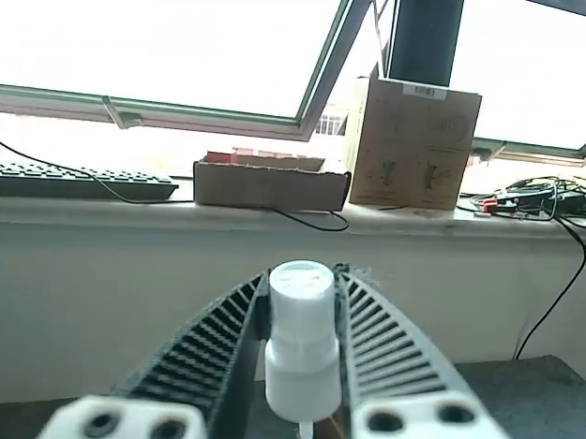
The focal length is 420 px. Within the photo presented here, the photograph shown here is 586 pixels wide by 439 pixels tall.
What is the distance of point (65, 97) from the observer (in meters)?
0.83

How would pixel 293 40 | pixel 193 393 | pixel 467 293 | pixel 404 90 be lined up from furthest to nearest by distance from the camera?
pixel 293 40
pixel 467 293
pixel 404 90
pixel 193 393

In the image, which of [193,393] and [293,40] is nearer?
[193,393]

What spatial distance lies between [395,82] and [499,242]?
1.030 ft

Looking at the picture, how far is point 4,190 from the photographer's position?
0.44 m

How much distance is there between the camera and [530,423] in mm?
591

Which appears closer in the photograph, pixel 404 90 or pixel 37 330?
pixel 37 330

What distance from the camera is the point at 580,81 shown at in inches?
42.12

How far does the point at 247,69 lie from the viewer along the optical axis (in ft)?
2.94

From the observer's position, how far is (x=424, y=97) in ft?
2.00

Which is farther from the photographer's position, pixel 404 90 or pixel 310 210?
pixel 404 90

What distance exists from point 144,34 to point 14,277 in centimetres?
50.7

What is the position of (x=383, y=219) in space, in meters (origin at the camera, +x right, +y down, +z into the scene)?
(0.125, 0.000, 0.580)

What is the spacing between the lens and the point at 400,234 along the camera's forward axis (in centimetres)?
60.1

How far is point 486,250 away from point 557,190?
0.546 feet

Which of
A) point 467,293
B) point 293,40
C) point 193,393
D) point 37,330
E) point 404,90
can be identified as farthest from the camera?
point 293,40

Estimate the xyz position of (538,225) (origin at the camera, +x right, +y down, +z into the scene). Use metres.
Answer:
(0.379, 0.009, 0.657)

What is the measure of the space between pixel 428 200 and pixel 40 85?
754mm

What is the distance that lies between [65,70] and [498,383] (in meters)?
0.95

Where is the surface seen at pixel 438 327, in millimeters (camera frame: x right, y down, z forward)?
(239, 177, 697)

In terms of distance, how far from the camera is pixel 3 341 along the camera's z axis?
1.641 ft

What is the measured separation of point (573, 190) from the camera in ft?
2.45

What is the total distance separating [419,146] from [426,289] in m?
0.23
